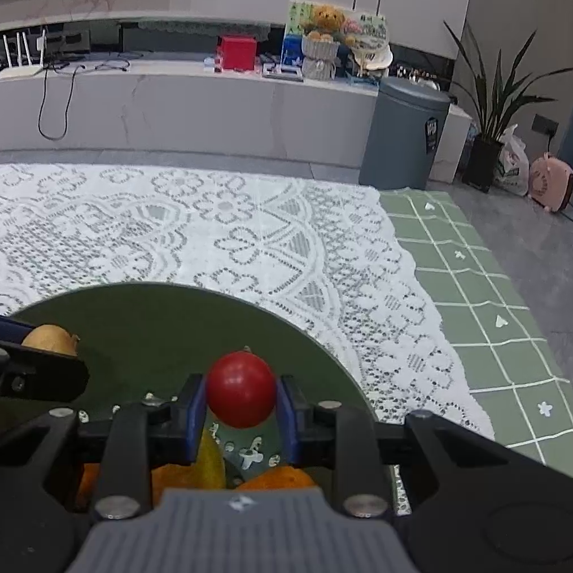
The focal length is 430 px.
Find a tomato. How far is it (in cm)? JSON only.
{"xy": [241, 387], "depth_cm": 14.2}
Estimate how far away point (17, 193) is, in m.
0.432
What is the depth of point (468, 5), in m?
1.292
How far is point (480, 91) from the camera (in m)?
1.394
